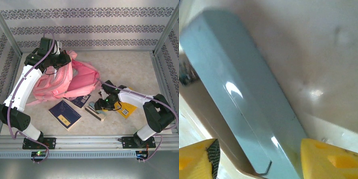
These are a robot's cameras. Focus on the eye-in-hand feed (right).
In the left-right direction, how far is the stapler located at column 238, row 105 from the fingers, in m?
0.012m left
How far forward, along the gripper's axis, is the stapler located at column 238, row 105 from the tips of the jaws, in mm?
6mm
